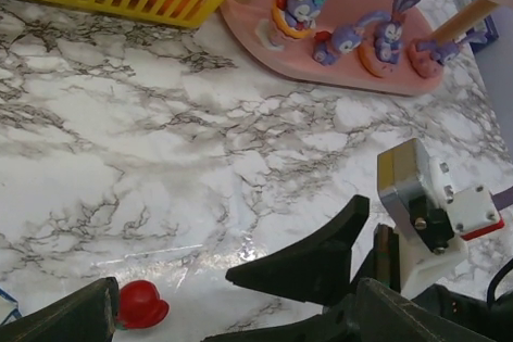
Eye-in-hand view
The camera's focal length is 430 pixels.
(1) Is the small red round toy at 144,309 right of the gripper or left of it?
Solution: Left
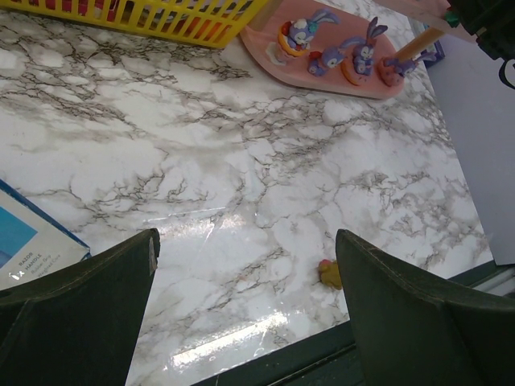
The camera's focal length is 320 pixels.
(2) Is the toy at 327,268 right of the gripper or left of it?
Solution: Right
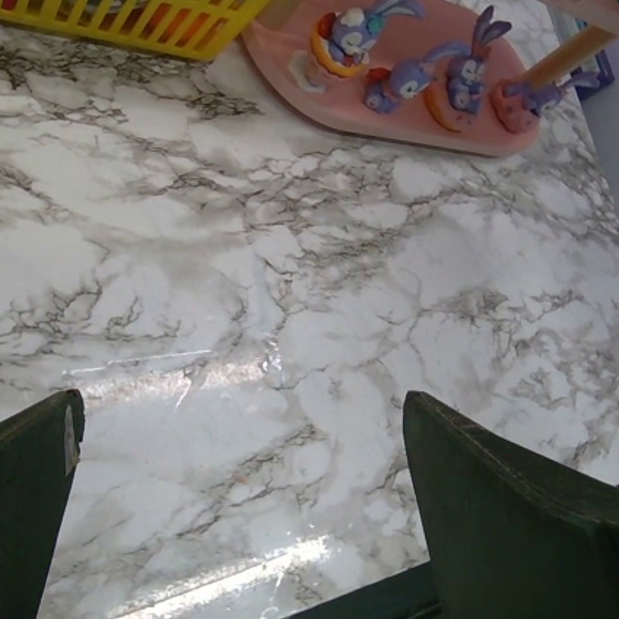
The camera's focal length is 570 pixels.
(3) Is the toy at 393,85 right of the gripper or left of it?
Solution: Right
